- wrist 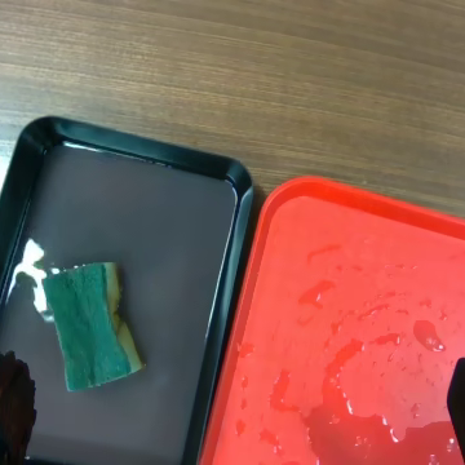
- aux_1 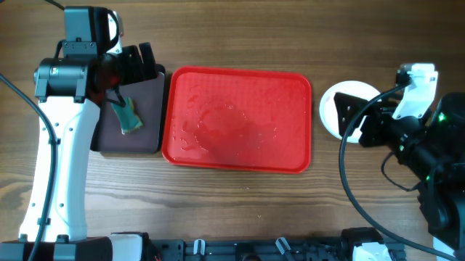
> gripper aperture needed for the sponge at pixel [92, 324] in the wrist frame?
47 mm.
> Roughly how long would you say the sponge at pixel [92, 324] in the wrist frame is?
90 mm.
